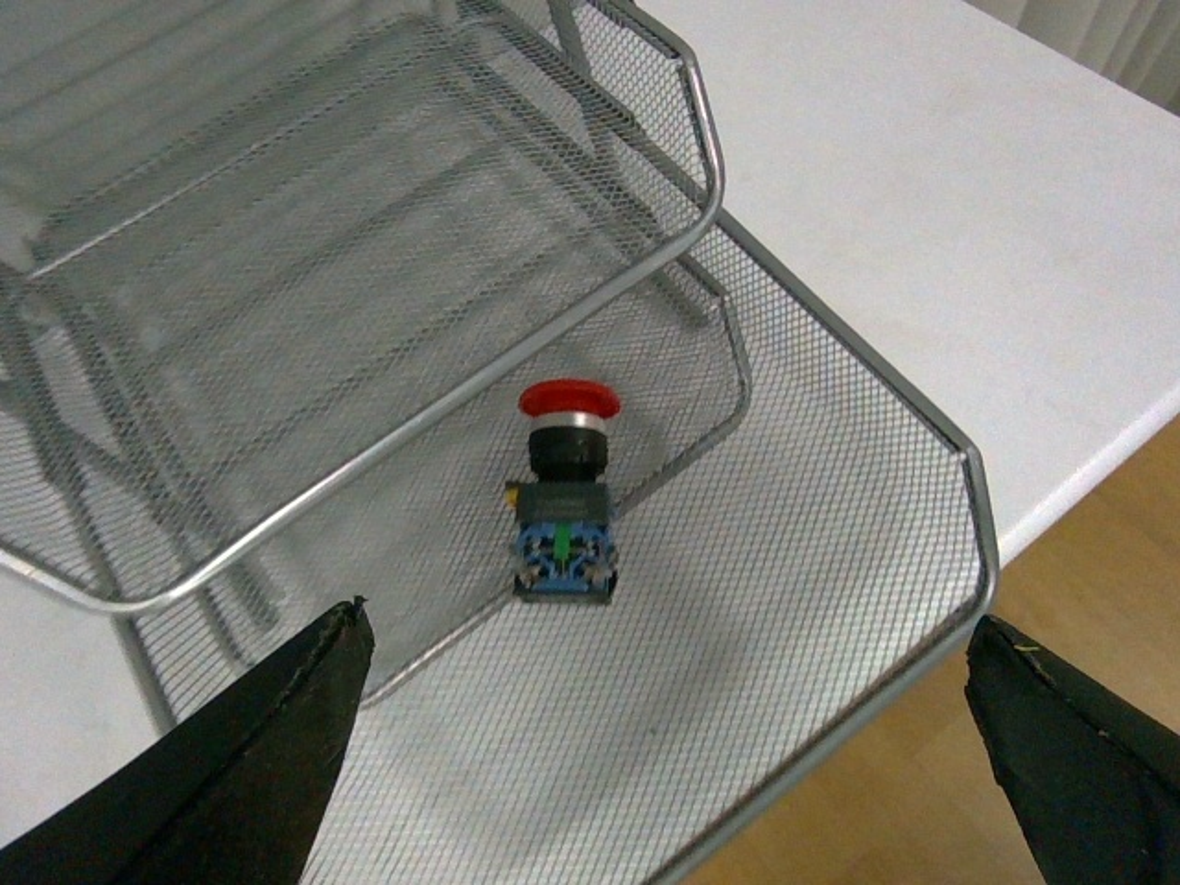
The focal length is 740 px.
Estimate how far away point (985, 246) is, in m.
0.40
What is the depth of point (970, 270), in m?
0.39
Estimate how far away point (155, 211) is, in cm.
39.2
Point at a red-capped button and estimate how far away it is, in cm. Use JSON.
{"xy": [563, 395], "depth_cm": 28.4}
